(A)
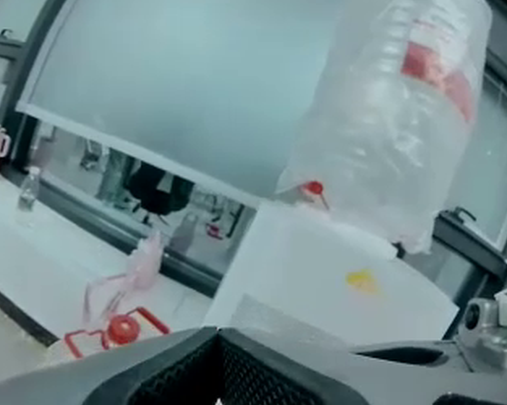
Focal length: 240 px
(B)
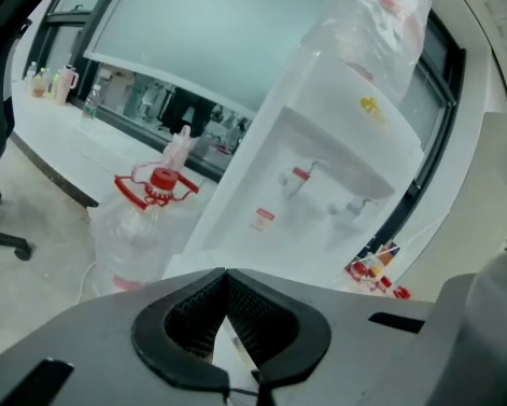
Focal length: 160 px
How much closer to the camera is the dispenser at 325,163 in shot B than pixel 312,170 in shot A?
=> 9.5 cm.
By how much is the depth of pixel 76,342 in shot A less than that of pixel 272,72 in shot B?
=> 40.8 cm.
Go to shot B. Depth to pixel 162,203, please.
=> Around 33.1 cm.
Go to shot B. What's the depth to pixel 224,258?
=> Around 32.2 cm.
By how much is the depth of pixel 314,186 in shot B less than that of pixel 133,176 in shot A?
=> 73.7 cm.
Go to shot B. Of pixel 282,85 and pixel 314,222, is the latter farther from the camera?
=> Yes.
